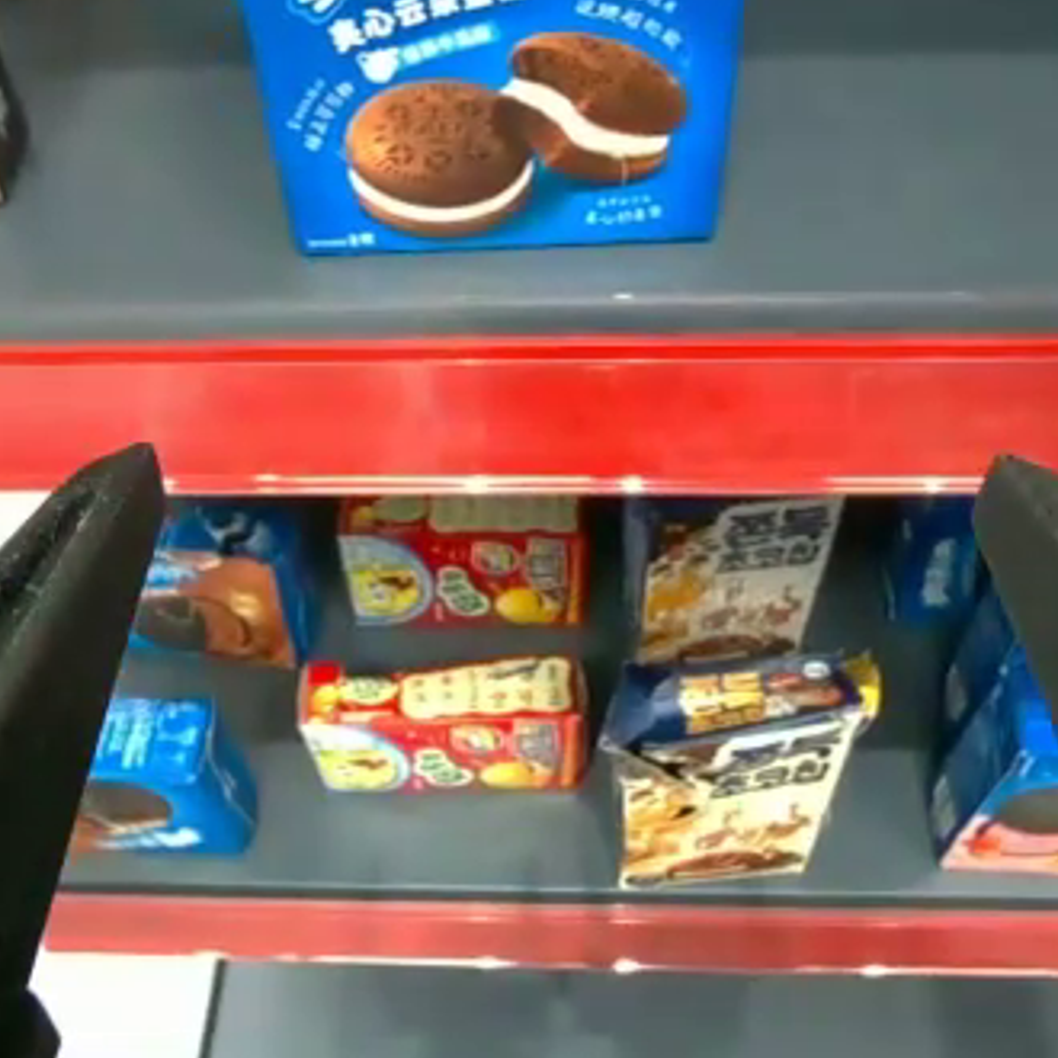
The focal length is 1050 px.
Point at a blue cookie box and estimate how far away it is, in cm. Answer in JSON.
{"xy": [655, 1], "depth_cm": 22.2}
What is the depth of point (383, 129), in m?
0.25
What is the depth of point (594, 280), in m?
0.27
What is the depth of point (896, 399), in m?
0.26
